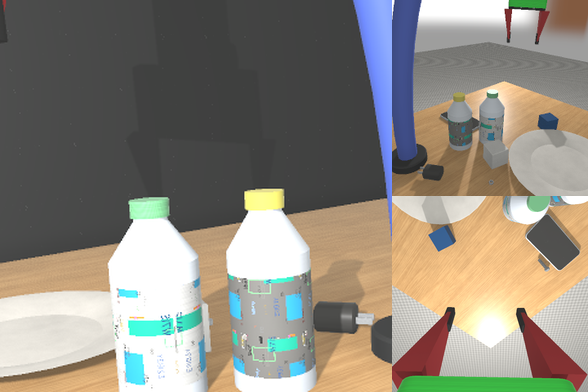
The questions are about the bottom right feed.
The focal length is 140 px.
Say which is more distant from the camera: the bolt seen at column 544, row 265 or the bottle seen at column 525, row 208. bolt
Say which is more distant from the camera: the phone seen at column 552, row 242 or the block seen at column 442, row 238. phone
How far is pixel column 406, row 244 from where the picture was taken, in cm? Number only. 37.3
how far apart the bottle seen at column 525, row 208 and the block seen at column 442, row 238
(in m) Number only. 0.192
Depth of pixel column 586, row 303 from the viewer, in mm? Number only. 1496
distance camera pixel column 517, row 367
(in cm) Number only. 194.3
